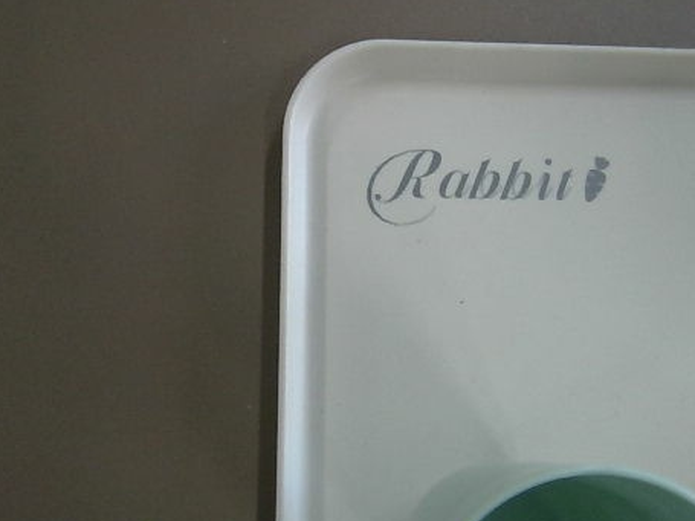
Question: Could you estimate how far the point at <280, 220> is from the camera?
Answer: 24.7cm

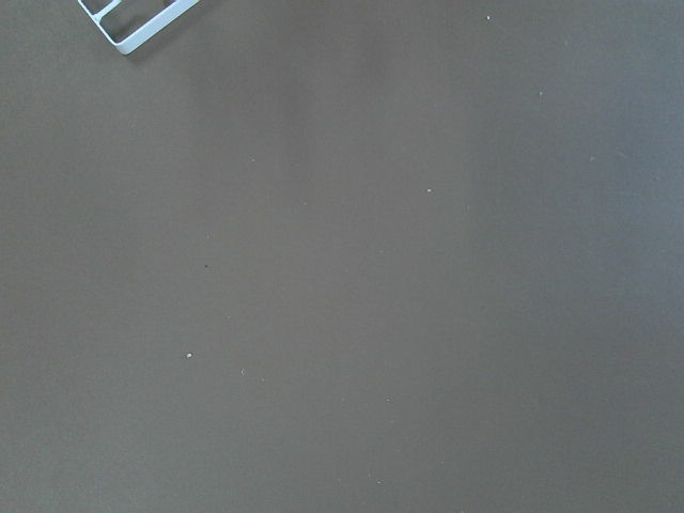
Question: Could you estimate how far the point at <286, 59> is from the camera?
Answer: 34.5cm

